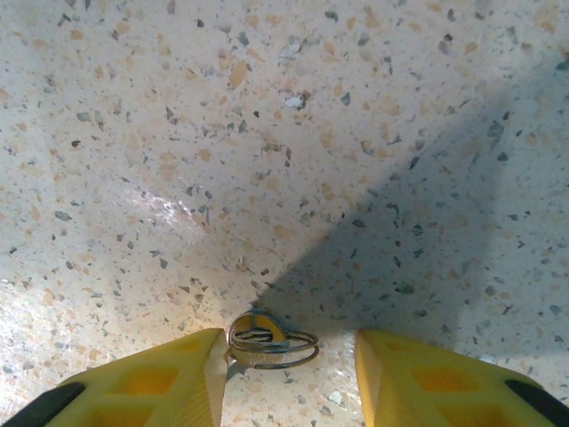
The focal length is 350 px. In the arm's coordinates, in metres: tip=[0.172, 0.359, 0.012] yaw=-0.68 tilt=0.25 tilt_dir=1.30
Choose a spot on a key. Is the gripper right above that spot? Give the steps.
Key: pixel (258, 339)
Where the gripper would land: (290, 346)
Offset right in the image ≈ -0.009 m
Offset up in the image ≈ 0.002 m
Image right, in the arm's axes = (cos(yaw), sin(yaw)) = (cos(-0.68), sin(-0.68)) = (0.778, -0.629)
Image up, in the arm's axes = (-sin(yaw), cos(yaw)) = (0.629, 0.778)
Move = offset right · image right + offset up · image up = -0.009 · (0.778, -0.629) + 0.002 · (0.629, 0.778) = (-0.006, 0.007) m
Target = tip + move = (0.172, 0.359) + (-0.006, 0.007) = (0.166, 0.366) m
Length of the move = √((-0.006)² + 0.007²) = 0.009 m
Lined up (within 0.02 m)? 0.009 < 0.02, so yes
